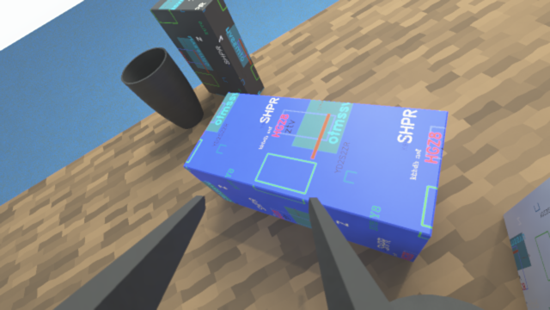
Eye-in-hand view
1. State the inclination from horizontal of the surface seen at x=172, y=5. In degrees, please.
2 deg.
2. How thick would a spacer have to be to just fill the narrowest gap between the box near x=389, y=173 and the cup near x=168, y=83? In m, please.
0.081 metres.
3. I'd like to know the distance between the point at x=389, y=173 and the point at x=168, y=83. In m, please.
0.233 metres.
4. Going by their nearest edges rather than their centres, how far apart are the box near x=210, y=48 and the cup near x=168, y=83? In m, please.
0.017 metres.
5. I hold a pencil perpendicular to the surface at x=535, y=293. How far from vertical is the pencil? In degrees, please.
90 deg.
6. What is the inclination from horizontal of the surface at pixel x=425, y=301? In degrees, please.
0 deg.
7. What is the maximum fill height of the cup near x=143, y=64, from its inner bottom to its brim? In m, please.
0.087 metres.
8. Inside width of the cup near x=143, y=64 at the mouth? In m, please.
0.052 metres.
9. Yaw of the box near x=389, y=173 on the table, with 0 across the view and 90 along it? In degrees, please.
23 deg.
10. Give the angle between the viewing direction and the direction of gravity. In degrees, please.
37 deg.
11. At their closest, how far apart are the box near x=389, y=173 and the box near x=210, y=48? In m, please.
0.052 metres.
